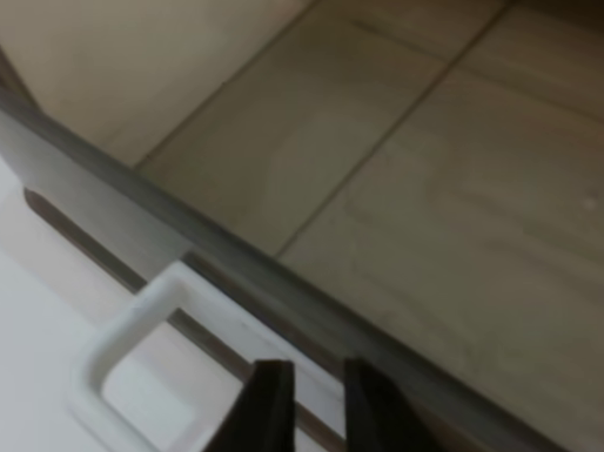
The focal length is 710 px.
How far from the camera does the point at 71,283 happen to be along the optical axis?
25.0 cm

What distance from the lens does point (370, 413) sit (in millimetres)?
96

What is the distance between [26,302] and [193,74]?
0.11 meters

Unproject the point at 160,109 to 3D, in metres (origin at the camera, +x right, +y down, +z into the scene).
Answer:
(-0.056, -0.046, 0.281)

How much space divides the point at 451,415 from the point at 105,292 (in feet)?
0.56

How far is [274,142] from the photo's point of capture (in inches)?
10.59

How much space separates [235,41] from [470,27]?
0.10 metres

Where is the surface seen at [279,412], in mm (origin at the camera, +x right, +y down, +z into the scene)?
(-3, 26, 97)

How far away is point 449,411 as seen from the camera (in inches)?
3.96

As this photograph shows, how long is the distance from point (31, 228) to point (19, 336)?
0.04m

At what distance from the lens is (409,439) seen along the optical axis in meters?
0.09

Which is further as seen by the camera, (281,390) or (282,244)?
(282,244)

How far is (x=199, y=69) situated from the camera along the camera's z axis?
0.938 feet

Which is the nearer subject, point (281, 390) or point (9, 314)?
point (281, 390)

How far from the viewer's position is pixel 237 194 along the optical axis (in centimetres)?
25.9

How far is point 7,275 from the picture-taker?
255 mm

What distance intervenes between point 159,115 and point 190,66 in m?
0.02

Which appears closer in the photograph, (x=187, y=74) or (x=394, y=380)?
(x=394, y=380)

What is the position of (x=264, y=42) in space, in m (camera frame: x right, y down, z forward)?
(-0.016, -0.078, 0.299)

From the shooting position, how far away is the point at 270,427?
9.3 cm
